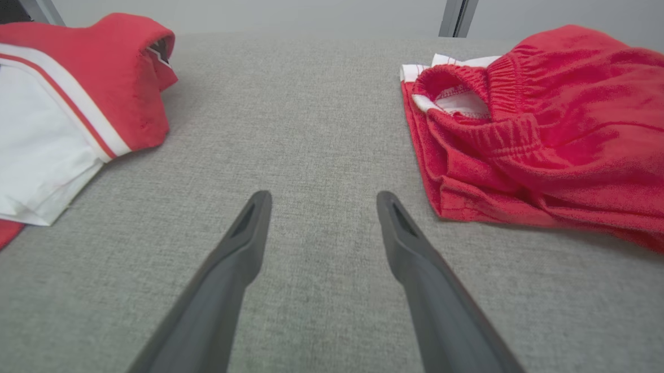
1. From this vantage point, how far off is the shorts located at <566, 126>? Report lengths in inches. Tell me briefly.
Looking through the camera, the shorts located at <566, 126> is about 5.1 inches away.
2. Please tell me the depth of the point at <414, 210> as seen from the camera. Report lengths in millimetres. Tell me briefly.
Looking through the camera, the point at <414, 210> is about 148 millimetres away.
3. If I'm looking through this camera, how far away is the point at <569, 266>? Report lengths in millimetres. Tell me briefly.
The estimated depth of the point at <569, 266> from the camera is 126 millimetres.
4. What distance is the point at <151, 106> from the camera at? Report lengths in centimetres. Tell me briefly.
From the lens, the point at <151, 106> is about 18.0 centimetres away.
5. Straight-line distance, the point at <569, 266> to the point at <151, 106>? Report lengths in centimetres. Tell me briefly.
Taking depth into account, the point at <569, 266> and the point at <151, 106> are 25.6 centimetres apart.
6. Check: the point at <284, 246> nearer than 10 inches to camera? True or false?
True.
